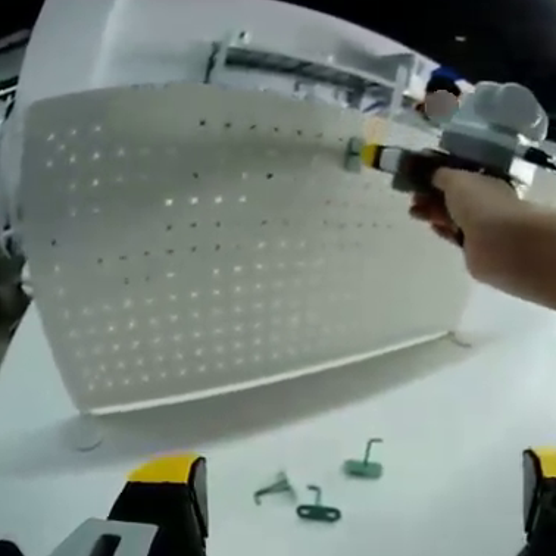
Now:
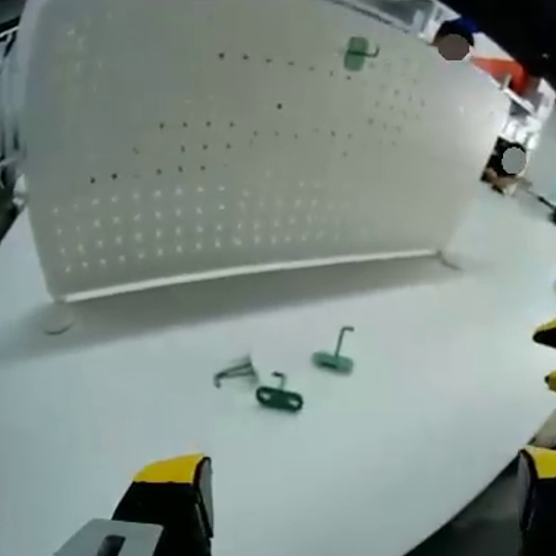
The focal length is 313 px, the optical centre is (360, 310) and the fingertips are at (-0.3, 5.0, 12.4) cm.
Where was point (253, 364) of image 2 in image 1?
[289, 480]
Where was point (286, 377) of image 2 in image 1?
[321, 489]
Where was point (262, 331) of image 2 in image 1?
[293, 444]
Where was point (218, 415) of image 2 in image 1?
[261, 531]
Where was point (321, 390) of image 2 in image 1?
[356, 500]
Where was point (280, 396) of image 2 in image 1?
[318, 511]
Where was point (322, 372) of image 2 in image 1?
[354, 481]
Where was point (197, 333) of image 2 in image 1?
[231, 449]
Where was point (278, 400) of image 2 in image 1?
[317, 514]
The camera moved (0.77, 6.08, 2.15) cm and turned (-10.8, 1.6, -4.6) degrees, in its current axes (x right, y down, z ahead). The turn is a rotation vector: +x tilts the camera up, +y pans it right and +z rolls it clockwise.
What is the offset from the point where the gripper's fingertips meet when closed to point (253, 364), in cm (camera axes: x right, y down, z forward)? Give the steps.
In image 1: (289, 480)
Lens distortion: too large to triangulate
Depth ≈ 30.5 cm
Right of the camera ≈ -11.0 cm
Down from the camera ≈ 5.4 cm
From the fingertips = (right, down, depth) - fingertips = (-11.0, 5.4, 30.5) - (-0.3, 5.0, 12.4) = (-10.7, 0.4, 18.1) cm
Would the fingertips close on that exact spot? no
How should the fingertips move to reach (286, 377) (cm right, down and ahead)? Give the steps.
In image 1: (321, 489)
Lens distortion: too large to triangulate
Depth ≈ 30.5 cm
Right of the camera ≈ -7.5 cm
Down from the camera ≈ 6.7 cm
From the fingertips = (right, down, depth) - fingertips = (-7.5, 6.7, 30.5) - (-0.3, 5.0, 12.4) = (-7.2, 1.7, 18.1) cm
Would the fingertips close on that exact spot? no
